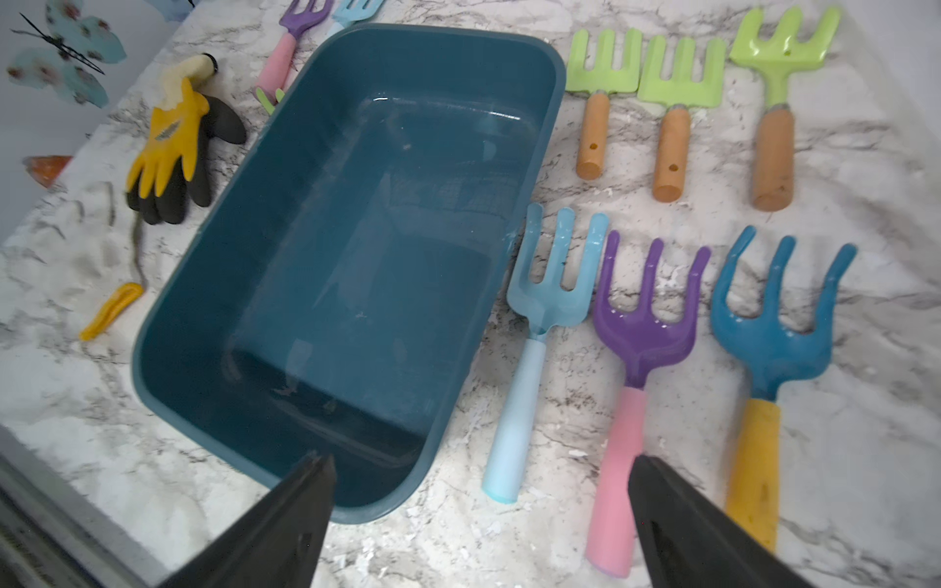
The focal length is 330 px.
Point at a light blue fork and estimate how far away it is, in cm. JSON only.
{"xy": [554, 307], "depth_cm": 25.8}
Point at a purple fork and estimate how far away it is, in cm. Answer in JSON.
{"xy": [272, 76], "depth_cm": 39.3}
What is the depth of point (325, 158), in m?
0.344
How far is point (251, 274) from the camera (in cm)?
30.3
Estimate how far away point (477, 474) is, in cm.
23.9
